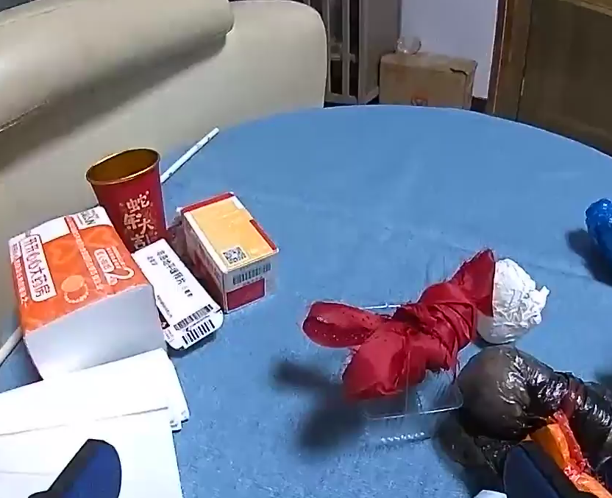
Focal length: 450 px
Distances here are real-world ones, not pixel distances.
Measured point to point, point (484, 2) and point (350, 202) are 231.2cm apart.
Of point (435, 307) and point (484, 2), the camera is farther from point (484, 2).
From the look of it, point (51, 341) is 23.3cm from the camera.
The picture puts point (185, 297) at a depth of 32.3cm.
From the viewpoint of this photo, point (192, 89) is 61.8cm away.
